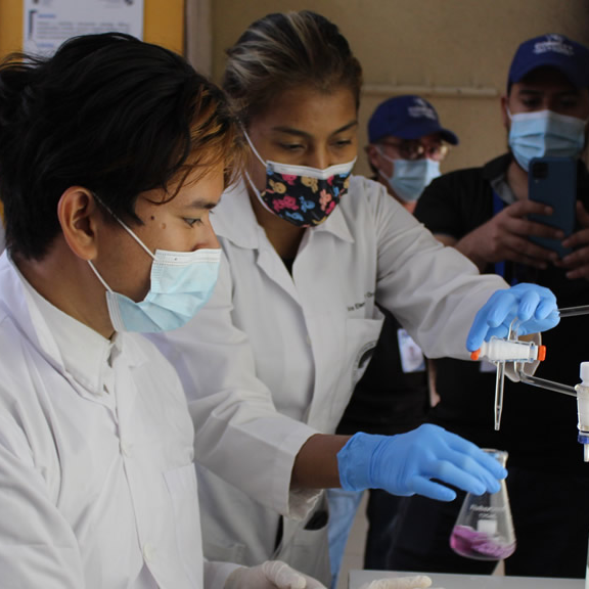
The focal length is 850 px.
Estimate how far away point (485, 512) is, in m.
1.43
